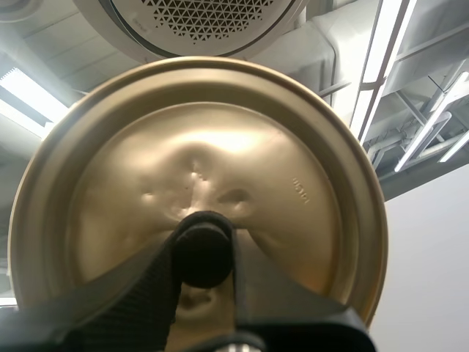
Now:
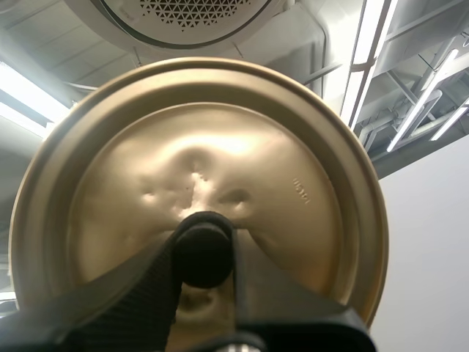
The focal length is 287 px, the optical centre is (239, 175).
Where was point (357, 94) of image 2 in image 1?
[365, 112]
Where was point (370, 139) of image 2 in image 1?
[377, 158]
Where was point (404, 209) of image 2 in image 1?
[418, 232]
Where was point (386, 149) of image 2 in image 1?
[394, 169]
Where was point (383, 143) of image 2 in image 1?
[391, 163]
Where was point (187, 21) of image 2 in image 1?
[199, 34]
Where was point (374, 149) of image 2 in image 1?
[382, 169]
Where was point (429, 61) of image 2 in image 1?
[438, 82]
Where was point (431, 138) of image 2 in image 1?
[440, 160]
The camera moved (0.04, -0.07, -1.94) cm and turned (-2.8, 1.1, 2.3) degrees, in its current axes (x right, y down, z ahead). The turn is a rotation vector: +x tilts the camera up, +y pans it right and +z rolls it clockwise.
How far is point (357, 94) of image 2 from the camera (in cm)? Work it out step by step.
Same point in image 1: (365, 112)
Lens distortion: small
Without the rotation = (365, 112) rotated by (2.8, -1.1, -2.3) degrees = (357, 93)
Disparity in y = 93 − 94 = -1 px, too small to triangulate
Depth ≈ 275.8 cm
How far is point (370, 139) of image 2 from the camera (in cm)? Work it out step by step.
Same point in image 1: (377, 158)
Lens distortion: small
Without the rotation = (377, 158) rotated by (2.8, -1.1, -2.3) degrees = (370, 139)
Disparity in x = 370 − 370 = 0 px, too small to triangulate
Depth ≈ 533.8 cm
